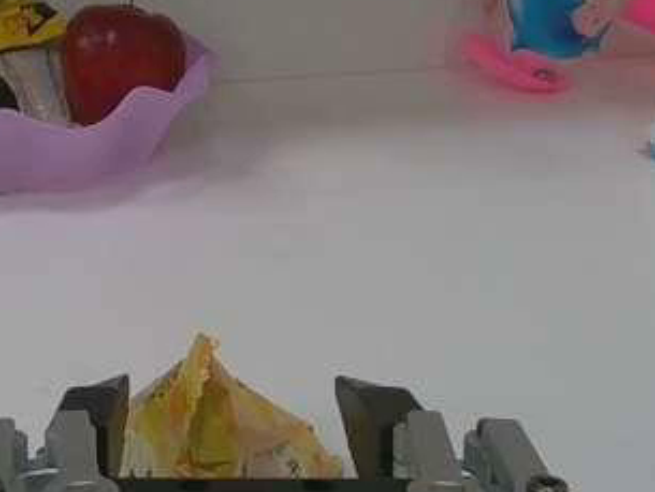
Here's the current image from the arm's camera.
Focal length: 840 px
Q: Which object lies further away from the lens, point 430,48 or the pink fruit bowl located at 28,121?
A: Point 430,48.
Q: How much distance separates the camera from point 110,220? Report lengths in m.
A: Approx. 0.42 m.
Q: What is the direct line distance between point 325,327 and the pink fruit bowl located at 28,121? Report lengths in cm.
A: Approx. 17 cm.
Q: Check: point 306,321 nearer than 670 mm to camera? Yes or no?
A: Yes.
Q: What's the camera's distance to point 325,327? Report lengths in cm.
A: Approx. 35 cm.
